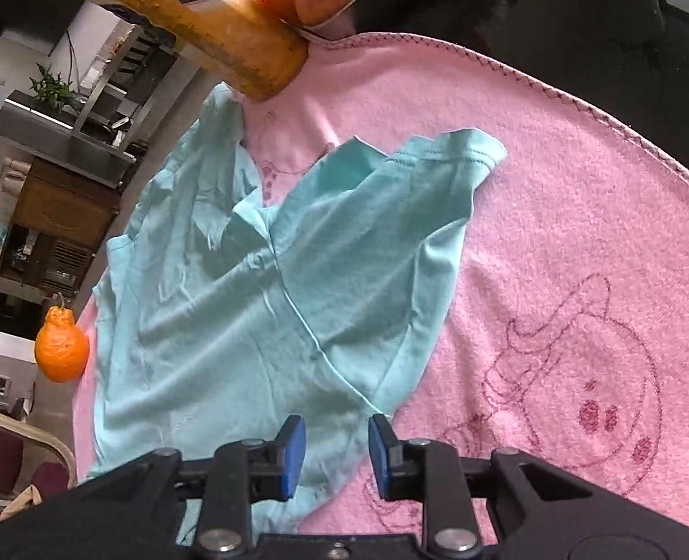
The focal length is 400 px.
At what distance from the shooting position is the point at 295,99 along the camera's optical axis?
34.5 centimetres

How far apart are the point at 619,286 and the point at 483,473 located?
0.106 m

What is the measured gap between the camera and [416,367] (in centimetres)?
17.9

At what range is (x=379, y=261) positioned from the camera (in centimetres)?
21.1

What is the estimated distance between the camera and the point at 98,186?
80.69 inches

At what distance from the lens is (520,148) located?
18.7 centimetres

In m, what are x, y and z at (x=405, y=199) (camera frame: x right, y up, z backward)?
(0.031, 0.042, -0.206)

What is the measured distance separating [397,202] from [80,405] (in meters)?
0.570

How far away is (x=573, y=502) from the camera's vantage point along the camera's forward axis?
5.7cm

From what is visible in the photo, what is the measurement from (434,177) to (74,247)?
8.384 ft

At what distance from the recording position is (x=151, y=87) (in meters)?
1.889

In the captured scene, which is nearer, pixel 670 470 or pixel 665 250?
pixel 670 470

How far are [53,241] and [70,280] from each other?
345mm

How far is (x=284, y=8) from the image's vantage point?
33.1 cm

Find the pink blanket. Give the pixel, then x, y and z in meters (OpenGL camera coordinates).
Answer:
(574, 225), at (0.102, 0.027, -0.158)

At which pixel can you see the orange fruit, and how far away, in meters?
(60,350), 0.482 meters

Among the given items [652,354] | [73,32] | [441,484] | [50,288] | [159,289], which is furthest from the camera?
[50,288]

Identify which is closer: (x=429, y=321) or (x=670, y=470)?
(x=670, y=470)

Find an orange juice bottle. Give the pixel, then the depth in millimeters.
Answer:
(202, 20), 293 millimeters

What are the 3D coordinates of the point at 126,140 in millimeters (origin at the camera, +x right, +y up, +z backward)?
(-1234, 834, -1971)
